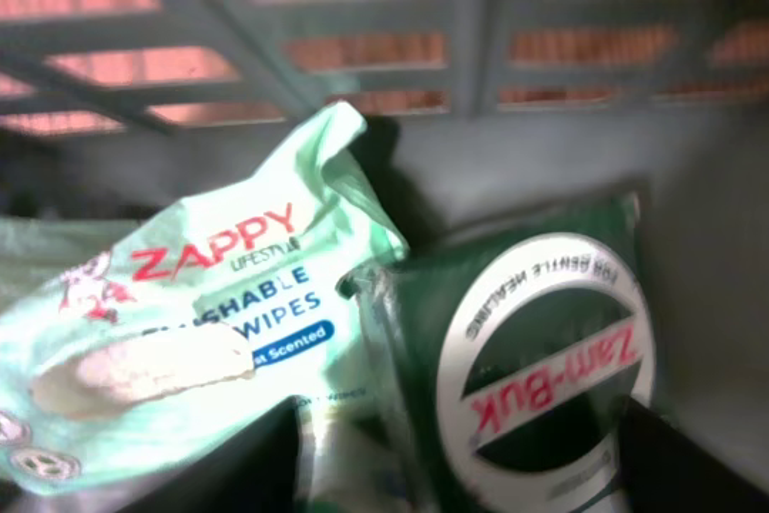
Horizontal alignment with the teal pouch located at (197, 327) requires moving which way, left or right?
left
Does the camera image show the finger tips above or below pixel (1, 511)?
above
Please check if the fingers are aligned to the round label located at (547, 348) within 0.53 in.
no
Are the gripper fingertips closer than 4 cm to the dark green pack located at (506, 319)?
yes
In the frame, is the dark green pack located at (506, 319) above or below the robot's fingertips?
above
